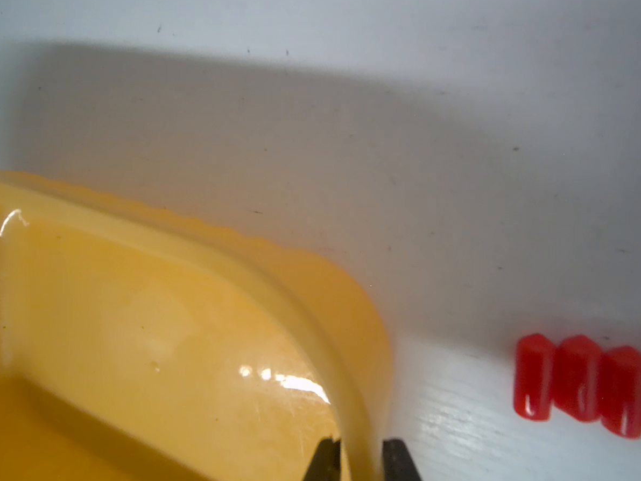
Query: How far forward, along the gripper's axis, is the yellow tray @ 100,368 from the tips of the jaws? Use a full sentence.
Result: The forward distance from the fingertips along the tool axis to the yellow tray @ 100,368 is 7.7cm.
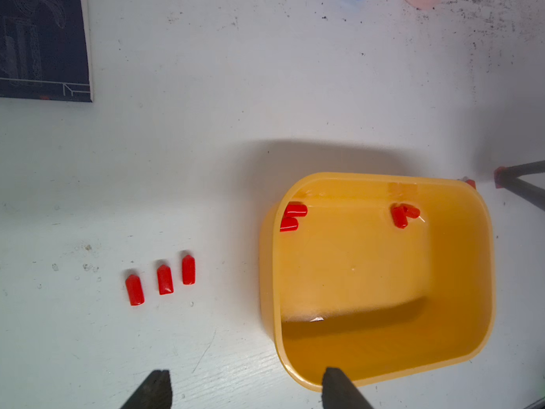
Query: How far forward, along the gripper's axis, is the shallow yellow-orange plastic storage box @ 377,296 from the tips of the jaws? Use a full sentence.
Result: The forward distance from the fingertips along the tool axis to the shallow yellow-orange plastic storage box @ 377,296 is 17.5cm.
